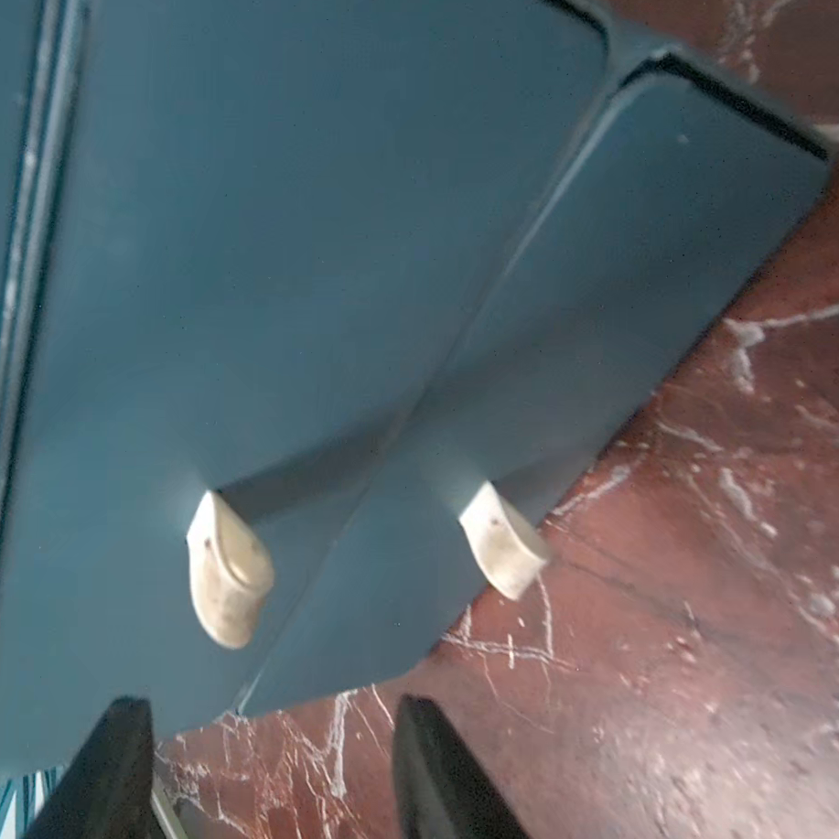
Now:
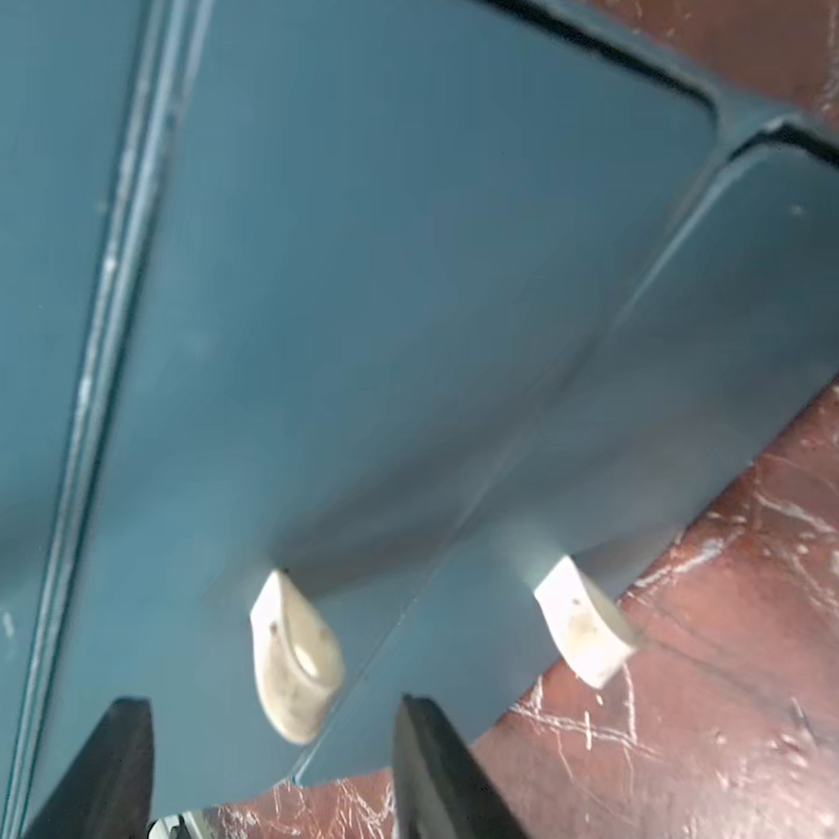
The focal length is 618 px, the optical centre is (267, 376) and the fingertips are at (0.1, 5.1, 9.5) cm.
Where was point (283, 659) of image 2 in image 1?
[216, 570]
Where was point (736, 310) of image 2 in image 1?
[633, 240]
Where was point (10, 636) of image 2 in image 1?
out of view
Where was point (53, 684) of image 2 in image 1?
out of view
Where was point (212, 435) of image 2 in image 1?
[149, 347]
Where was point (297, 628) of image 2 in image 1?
[230, 542]
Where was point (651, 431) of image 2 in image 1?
[562, 357]
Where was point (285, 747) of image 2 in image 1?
[221, 655]
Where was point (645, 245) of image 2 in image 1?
[545, 170]
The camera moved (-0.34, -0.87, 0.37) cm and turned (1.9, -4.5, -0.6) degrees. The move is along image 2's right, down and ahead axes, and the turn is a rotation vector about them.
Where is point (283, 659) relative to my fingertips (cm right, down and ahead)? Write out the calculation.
In image 1: (216, 570)
Lens distortion: small
With the camera's turn undone = (216, 570) rotated by (-1.9, 4.5, 0.6) degrees = (262, 592)
Parallax in y = 592 - 659 = -67 px
Pixels from centre = 592 - 376 = 216 px
Depth = (focal length × move down - pixels from centre × move ahead) / parallax = (618 × (-0.87) - 216 × 0.37) / (-67) = (-537.66 - 79.92) / (-67) = -617.58 / (-67) = 9.2 cm
Right of the camera ≈ 0.2 cm
Down from the camera ≈ 3.9 cm
Offset = (right, down, depth) - fingertips = (0.2, 3.9, 9.2) - (0.1, 5.1, 9.5) = (0.1, -1.2, -0.3) cm
Is that point where the fingertips would close? maybe
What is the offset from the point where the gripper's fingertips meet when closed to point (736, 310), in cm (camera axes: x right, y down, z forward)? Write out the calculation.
In image 1: (633, 240)
Lens distortion: small, but non-square pixels can throw off triangulation
Depth by eye ≈ 10.4 cm
Right of the camera = (x - centre x) × depth / focal length = (736 - 267) × 10.4 / 618 = 7.9 cm
Down from the camera = (y - centre y) × depth / focal length = (310 - 376) × 10.4 / 618 = -1.1 cm
Offset = (right, down, depth) - fingertips = (7.9, -1.1, 10.4) - (0.1, 5.1, 9.5) = (7.8, -6.2, 0.9) cm
Is that point where the fingertips would close? no
